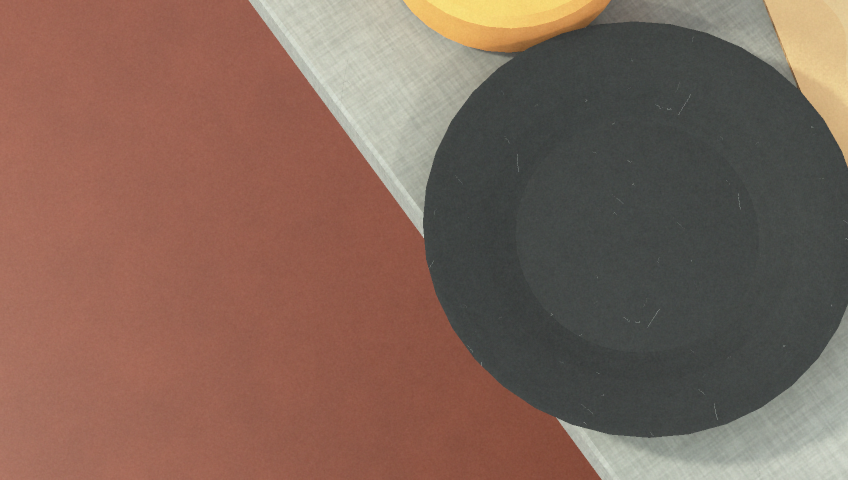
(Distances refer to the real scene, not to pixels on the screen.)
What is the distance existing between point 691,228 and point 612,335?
61 millimetres

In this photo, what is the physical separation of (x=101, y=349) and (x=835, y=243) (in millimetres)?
979

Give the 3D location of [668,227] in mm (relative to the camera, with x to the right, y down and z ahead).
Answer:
(108, -6, 822)

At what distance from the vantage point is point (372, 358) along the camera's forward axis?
5.435ft

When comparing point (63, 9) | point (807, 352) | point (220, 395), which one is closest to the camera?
point (807, 352)

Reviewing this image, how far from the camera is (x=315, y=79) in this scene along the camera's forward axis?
0.856 m

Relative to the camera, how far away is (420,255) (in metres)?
1.685

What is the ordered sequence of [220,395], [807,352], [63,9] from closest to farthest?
[807,352] < [220,395] < [63,9]

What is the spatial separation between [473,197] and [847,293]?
166mm

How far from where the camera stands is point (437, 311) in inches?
65.71

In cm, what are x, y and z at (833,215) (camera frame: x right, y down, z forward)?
(17.7, -1.1, 80.9)

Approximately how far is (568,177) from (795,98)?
0.346 feet

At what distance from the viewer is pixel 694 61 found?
0.832 metres

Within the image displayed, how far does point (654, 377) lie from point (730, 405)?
0.115 feet

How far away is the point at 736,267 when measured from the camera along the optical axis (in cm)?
81.6

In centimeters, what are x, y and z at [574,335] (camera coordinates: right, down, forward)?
(6.5, 4.1, 80.7)

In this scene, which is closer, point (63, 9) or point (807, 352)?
point (807, 352)

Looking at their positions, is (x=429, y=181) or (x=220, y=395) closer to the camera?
(x=429, y=181)

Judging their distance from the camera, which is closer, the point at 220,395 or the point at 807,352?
the point at 807,352

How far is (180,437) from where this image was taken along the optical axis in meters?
1.637

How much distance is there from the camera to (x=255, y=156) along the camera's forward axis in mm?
1714

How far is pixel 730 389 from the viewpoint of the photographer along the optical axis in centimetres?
78.7

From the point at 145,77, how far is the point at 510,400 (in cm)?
45.5
